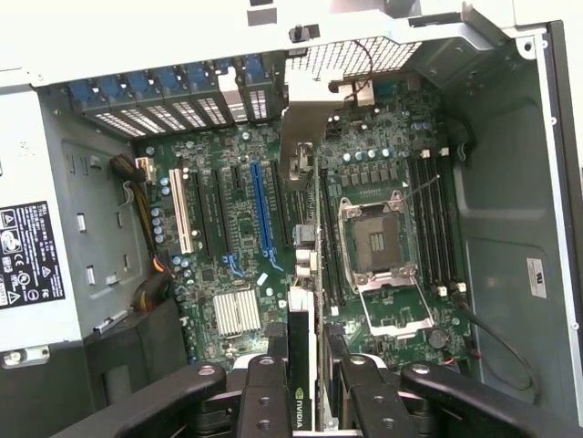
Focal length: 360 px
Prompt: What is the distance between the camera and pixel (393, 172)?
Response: The depth is 37.7 cm.

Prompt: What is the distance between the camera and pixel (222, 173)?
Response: The depth is 37.3 cm.

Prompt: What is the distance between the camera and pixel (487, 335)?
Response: The depth is 36.2 cm.

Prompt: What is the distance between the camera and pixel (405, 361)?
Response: The depth is 38.8 cm.

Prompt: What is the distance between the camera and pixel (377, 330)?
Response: The depth is 33.7 cm.

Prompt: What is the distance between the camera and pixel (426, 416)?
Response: The depth is 9.8 cm.

